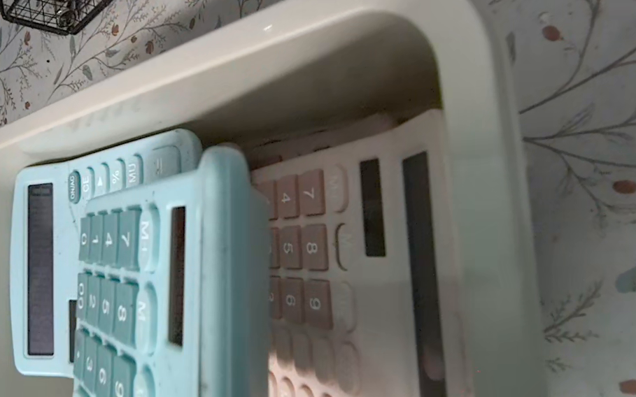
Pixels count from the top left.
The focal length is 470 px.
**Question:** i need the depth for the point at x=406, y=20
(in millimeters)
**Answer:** 122

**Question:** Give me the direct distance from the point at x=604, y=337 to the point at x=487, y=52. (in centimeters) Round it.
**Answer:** 17

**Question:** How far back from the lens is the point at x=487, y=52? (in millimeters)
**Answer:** 114

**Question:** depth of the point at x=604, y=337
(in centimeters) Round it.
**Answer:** 23

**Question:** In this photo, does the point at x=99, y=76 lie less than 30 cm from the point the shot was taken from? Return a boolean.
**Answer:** false

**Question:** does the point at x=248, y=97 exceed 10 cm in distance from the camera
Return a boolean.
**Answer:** true

